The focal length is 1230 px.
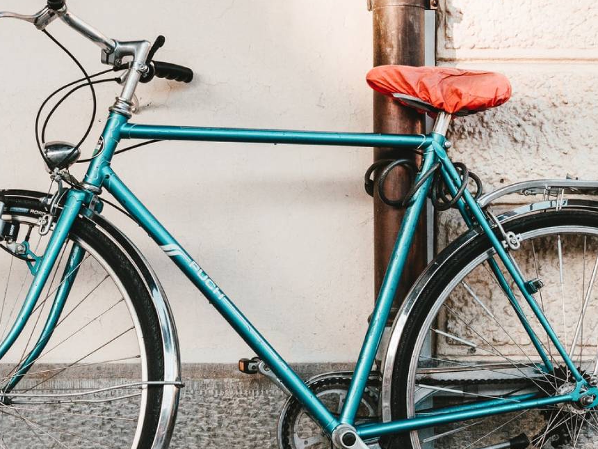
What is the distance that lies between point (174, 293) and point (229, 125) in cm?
53

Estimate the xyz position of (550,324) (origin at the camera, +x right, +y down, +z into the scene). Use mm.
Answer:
(700, 280, 3427)

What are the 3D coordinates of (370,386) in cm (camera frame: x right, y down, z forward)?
(20, 45, 342)

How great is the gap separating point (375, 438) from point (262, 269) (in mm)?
709

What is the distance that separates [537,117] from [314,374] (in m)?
0.99

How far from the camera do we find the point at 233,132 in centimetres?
326

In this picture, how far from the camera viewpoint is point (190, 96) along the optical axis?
145 inches

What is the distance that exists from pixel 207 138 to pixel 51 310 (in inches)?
24.1

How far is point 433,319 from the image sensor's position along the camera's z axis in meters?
3.37

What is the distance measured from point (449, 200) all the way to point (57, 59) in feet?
4.11

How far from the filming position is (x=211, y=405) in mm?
3605

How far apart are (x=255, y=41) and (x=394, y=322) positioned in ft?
3.22

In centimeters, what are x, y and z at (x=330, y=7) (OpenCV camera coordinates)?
(9, -64, 372)

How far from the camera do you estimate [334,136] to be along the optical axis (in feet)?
10.8

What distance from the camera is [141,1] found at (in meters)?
3.69

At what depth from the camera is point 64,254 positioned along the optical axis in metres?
3.25

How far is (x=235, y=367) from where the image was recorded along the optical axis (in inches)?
145

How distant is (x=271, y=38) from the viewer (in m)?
3.70
